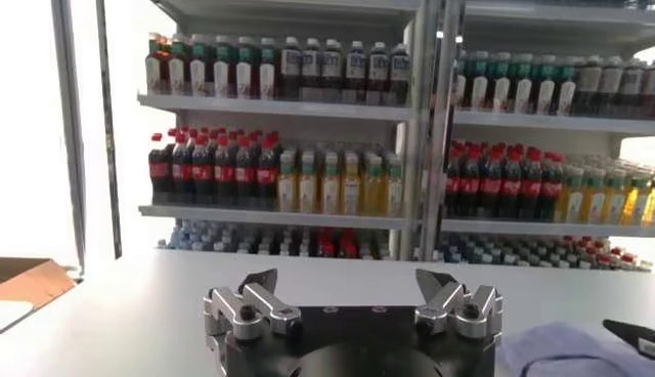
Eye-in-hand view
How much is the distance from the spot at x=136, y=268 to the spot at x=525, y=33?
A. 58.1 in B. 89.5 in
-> A. 58.1 in
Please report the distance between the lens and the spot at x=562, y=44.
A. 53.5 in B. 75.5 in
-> A. 53.5 in
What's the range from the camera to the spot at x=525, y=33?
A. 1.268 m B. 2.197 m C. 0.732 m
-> A. 1.268 m
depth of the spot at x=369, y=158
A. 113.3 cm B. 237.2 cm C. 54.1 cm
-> A. 113.3 cm
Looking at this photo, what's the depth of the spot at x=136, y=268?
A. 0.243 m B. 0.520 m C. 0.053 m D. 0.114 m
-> B. 0.520 m
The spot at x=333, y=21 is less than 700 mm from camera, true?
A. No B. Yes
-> A. No
